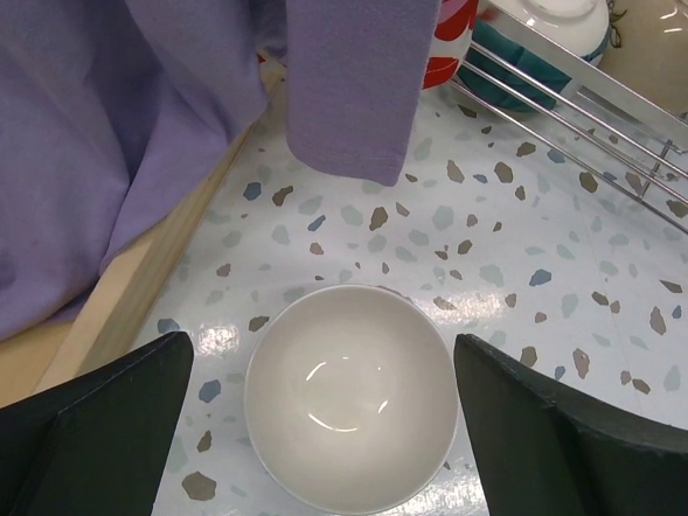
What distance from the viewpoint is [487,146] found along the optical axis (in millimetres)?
370

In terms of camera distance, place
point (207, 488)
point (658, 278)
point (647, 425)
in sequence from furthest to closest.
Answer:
1. point (658, 278)
2. point (207, 488)
3. point (647, 425)

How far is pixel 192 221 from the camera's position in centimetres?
31.4

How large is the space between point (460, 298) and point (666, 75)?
0.221m

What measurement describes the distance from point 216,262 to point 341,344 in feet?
0.345

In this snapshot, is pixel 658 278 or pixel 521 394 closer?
pixel 521 394

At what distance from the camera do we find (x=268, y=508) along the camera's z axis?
0.905 feet

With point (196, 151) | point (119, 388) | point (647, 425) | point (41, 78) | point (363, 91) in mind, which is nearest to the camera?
point (647, 425)

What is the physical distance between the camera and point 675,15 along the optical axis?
1.031ft

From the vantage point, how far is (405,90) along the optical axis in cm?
17.0

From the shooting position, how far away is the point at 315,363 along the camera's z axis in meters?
0.306

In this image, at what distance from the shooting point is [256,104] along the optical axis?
0.213 meters

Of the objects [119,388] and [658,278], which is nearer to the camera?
[119,388]

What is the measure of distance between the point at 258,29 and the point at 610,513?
0.207 meters

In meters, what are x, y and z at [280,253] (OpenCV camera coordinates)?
(-0.045, -0.003, 0.327)

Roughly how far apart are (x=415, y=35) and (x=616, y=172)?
0.304 metres

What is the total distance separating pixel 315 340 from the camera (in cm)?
30.6

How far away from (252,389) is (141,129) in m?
0.156

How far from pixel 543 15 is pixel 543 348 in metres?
0.225

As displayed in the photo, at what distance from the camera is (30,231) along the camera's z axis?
10.08 inches

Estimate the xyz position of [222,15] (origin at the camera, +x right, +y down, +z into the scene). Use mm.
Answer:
(-46, -91, 172)

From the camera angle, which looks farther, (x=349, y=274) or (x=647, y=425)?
(x=349, y=274)

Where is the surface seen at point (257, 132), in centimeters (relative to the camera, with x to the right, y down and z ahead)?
(-6.7, -9.7, 35.6)
